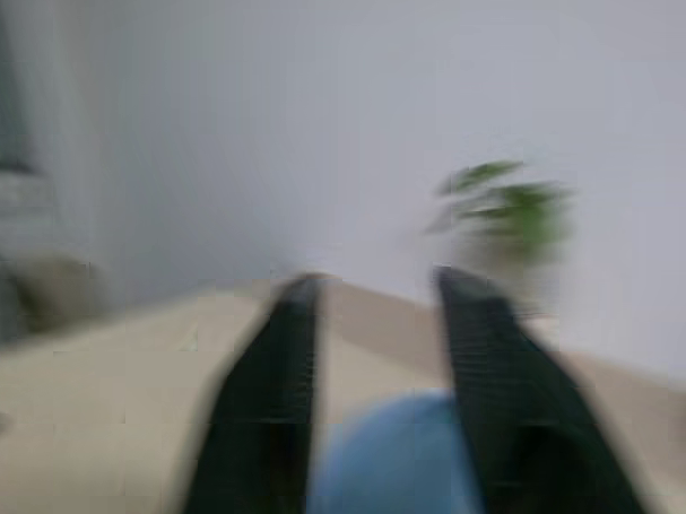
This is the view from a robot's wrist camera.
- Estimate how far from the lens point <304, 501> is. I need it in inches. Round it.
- 3 inches
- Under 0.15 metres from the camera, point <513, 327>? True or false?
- true
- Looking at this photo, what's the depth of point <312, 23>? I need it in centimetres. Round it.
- 83 centimetres
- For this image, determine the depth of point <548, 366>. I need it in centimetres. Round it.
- 7 centimetres
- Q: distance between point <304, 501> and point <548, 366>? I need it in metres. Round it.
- 0.04 metres
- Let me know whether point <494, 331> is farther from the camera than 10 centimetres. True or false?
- false
